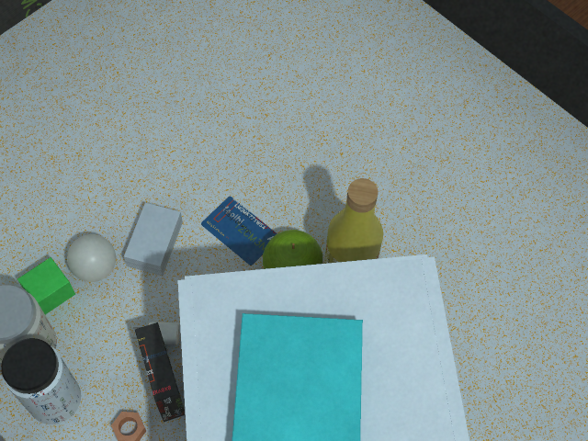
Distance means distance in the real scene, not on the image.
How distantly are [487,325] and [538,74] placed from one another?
0.358 metres

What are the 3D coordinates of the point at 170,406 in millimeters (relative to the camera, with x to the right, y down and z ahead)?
(-133, 200, 1010)

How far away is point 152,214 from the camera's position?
1138mm

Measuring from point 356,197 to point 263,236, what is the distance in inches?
10.16

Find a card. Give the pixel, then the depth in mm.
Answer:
(239,230), 1162 mm

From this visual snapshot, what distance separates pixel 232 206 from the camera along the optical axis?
1.176 m

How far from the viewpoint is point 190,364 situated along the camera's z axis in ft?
2.682

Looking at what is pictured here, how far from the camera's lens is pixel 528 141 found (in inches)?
48.38

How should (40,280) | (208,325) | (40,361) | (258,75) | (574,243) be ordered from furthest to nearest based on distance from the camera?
(258,75) → (574,243) → (40,280) → (40,361) → (208,325)

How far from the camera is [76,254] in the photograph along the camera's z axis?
1.085 metres

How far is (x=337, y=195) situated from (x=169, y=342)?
11.16 inches

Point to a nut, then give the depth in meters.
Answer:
(122,421), 1.042 meters

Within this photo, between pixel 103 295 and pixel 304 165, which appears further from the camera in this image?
pixel 304 165

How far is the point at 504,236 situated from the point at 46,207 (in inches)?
22.55

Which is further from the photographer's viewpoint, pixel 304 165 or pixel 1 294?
pixel 304 165

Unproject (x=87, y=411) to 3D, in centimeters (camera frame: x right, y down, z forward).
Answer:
(-23.3, 21.5, 105.7)

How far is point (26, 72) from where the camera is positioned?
1.263 metres

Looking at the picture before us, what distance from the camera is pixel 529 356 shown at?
1096mm

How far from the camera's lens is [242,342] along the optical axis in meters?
0.799
